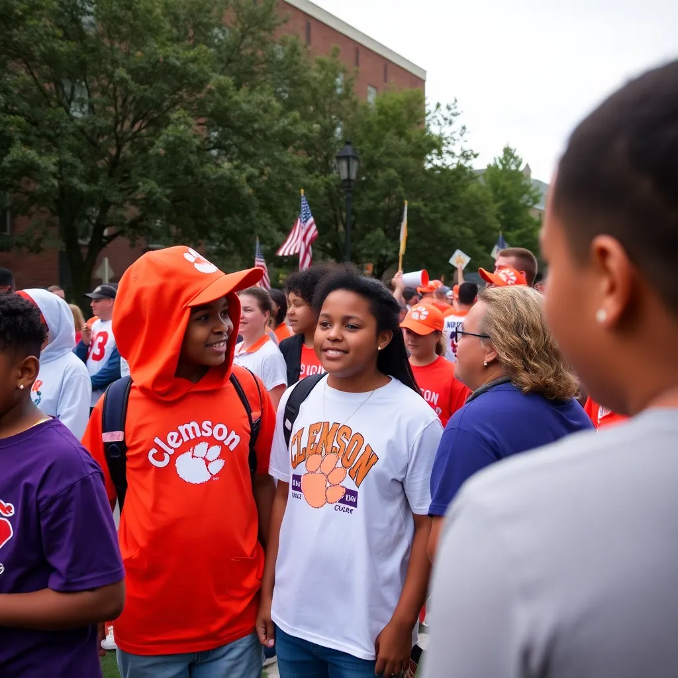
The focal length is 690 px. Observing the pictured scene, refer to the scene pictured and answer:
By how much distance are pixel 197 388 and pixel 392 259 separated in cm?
2947

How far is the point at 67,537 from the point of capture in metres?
1.94

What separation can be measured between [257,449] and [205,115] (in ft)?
71.4

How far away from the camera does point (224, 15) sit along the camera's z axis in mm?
27312

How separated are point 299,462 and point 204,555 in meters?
0.50

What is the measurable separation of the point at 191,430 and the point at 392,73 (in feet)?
164

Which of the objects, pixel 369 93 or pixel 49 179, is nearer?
pixel 49 179

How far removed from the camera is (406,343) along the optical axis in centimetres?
548

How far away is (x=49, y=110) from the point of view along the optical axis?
20016 millimetres

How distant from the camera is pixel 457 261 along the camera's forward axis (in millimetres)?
15023

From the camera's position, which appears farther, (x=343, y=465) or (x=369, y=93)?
(x=369, y=93)

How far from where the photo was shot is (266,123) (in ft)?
76.1

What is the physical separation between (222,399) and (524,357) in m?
1.23

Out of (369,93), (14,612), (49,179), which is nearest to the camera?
(14,612)

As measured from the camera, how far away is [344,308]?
9.73 feet

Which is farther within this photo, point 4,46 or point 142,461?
point 4,46

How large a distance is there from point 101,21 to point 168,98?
112 inches

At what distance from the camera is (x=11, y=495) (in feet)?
6.43

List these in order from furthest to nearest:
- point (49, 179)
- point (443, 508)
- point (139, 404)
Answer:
point (49, 179), point (139, 404), point (443, 508)

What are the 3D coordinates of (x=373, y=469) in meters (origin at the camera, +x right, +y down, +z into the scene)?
(0.13, 0.49, 2.62)

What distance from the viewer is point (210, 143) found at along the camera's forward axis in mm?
23672

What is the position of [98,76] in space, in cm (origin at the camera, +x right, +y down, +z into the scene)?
(-737, -806, 2125)

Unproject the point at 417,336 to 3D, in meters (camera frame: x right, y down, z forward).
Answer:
(0.61, -0.02, 5.39)
